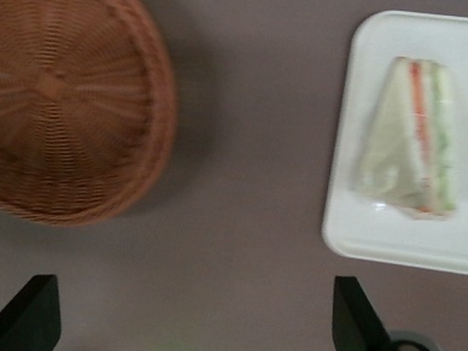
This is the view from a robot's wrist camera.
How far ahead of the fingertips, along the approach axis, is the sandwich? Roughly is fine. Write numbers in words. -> Thirty-one centimetres.
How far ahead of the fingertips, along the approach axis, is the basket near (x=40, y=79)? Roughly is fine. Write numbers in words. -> Thirty-six centimetres.
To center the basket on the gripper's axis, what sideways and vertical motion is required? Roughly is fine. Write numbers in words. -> Twenty centimetres left / five centimetres up.
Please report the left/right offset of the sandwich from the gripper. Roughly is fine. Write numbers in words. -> Nineteen centimetres right.
